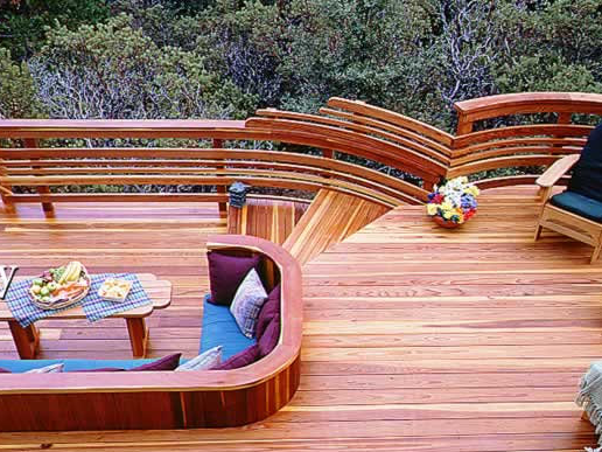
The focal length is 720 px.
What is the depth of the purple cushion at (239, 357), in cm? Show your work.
Edges: (211, 369), (257, 345)
Physical size: about 26.1 cm
Size in the image = sqrt((257 - 211)^2 + (369 - 345)^2) = 52 px
Depth = focal length * physical size / size in the image = 720 * 26.1 / 52 = 361.4 cm
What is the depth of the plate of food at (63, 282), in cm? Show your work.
Edges: (30, 298), (89, 277)
Physical size: about 36.9 cm
Size in the image = sqrt((89 - 30)^2 + (298 - 277)^2) = 63 px
Depth = focal length * physical size / size in the image = 720 * 36.9 / 63 = 421.7 cm
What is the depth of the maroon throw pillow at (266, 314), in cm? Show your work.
Edges: (278, 284), (255, 337)
Physical size: about 32.0 cm
Size in the image = sqrt((278 - 255)^2 + (337 - 284)^2) = 58 px
Depth = focal length * physical size / size in the image = 720 * 32.0 / 58 = 397.2 cm
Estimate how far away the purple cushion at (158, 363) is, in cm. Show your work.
Edges: (128, 370), (182, 354)
Physical size: about 28.2 cm
Size in the image = sqrt((182 - 128)^2 + (370 - 354)^2) = 56 px
Depth = focal length * physical size / size in the image = 720 * 28.2 / 56 = 362.6 cm
